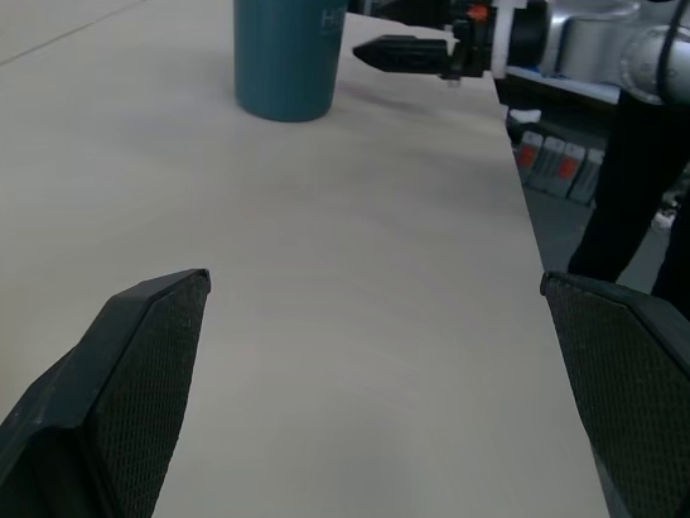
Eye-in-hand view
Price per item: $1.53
Prompt: Who's farther from the camera here, point x=312, y=60 or point x=128, y=380?
Response: point x=312, y=60

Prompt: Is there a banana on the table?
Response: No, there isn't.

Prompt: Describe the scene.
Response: A pale tabletop fills most of the view, with dark gripper fingers at the left and right edges. A teal cup-like container stands near the far edge, and another robot arm with a dark gripper reaches in from the upper right. Beyond the table, someone's dark-clothed legs and some grey cases are visible near the floor.

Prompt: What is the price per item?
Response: The price per item is $1.53.

Prompt: Looking at this photo, what's the depth of point x=230, y=91? I need it in cm. Number only.
Response: 38.3

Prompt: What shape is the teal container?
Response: It is roughly cylindrical, tapering slightly toward the bottom.

Prompt: Please tell me whether the mug seen at x=290, y=37 or point x=626, y=307 is farther from the camera.
Response: mug seen at x=290, y=37

